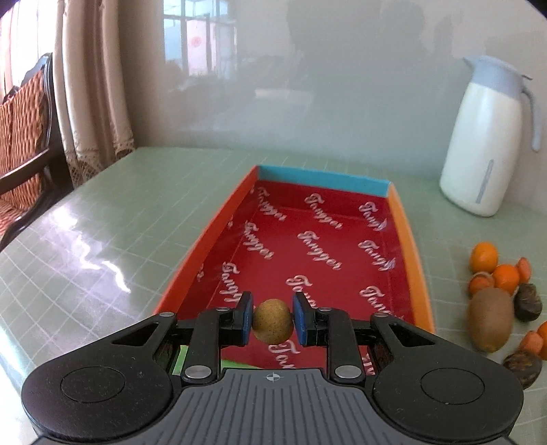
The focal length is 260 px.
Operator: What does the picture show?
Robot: A black gripper with a small round orange-tan item at its fingertips is in front of an open, red-lined box on a pale table, with assorted produce to the right.
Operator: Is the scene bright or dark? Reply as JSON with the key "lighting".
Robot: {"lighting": "bright"}
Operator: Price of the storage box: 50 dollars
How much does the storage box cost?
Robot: The storage box costs 50 dollars.
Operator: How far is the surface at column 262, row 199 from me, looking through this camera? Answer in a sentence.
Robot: The surface at column 262, row 199 is at a depth of 12.5 inches.
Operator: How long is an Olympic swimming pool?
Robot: 50 metres
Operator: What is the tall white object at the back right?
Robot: It looks like a white jug or pitcher with a handle.
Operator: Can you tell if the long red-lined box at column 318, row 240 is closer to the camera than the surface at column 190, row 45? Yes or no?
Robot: Yes
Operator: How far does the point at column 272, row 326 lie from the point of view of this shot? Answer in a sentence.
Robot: Looking through the camera, the point at column 272, row 326 is about 4.5 inches away.
